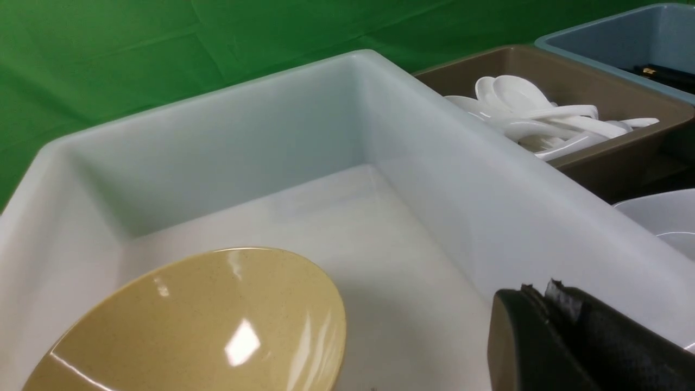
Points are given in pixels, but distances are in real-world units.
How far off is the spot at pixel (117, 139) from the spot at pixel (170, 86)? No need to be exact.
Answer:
4 inches or so.
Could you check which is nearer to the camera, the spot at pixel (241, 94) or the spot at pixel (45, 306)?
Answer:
It's the spot at pixel (45, 306).
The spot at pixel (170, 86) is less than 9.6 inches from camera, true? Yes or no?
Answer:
no
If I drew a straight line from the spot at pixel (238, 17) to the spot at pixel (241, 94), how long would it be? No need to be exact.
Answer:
About 4 inches, straight-line.
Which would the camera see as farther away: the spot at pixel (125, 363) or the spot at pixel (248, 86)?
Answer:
The spot at pixel (248, 86) is the more distant one.
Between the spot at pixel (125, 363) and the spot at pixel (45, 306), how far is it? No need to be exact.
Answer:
It comes to 3 inches.
